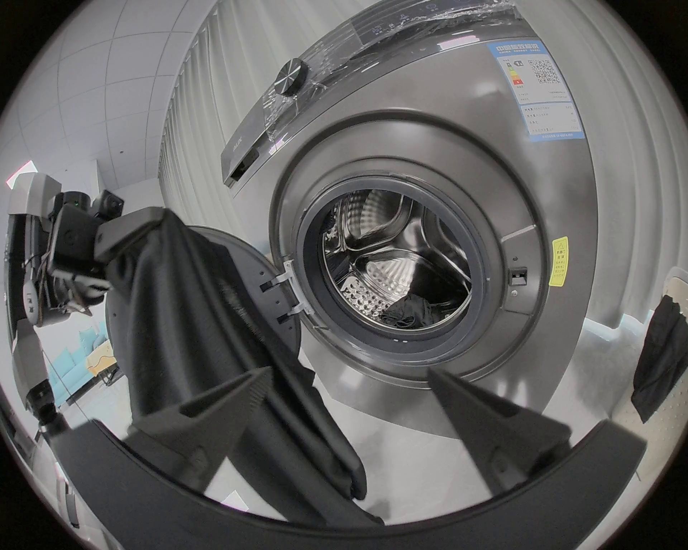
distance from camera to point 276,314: 369 millimeters
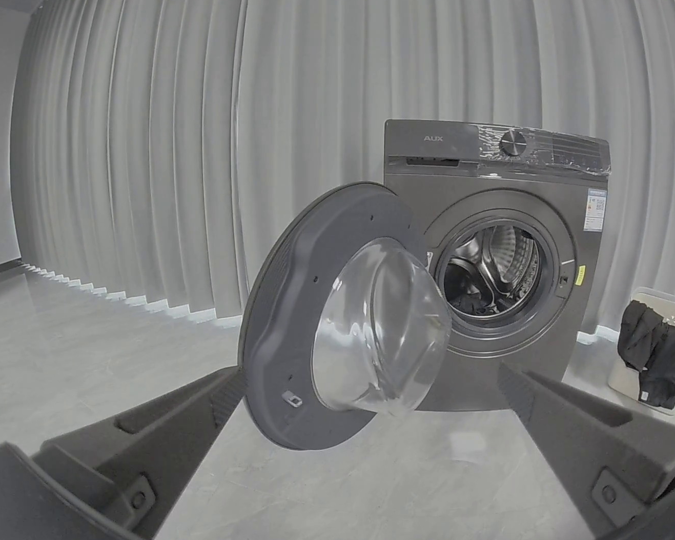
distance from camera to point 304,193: 1031 millimeters
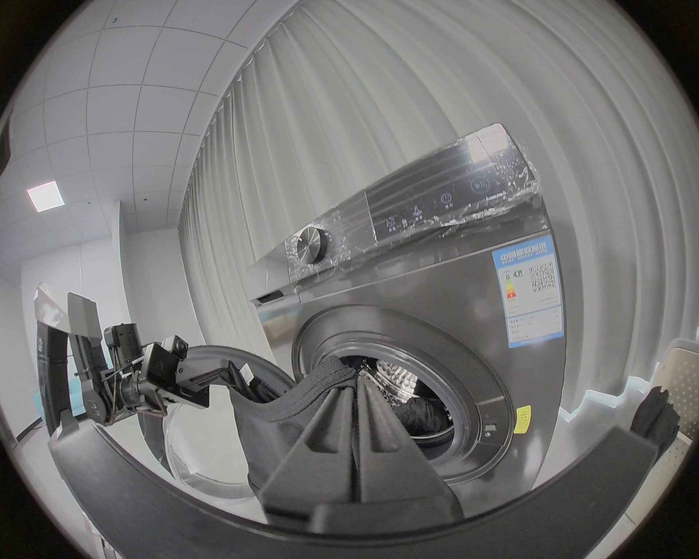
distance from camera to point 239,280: 1388 millimeters
